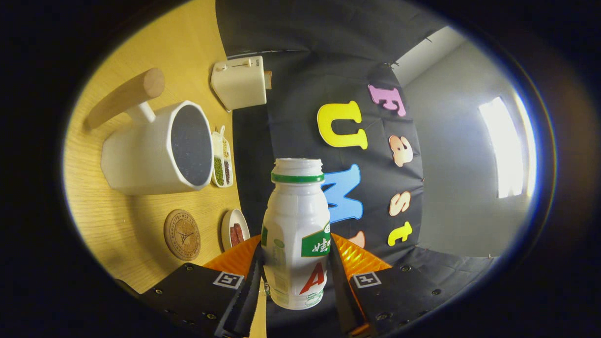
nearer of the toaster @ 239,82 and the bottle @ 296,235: bottle
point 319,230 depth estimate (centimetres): 10.2
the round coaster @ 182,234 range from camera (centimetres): 17.8
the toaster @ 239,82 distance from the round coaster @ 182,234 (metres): 0.508
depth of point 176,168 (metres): 0.077
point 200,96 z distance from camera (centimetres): 33.8
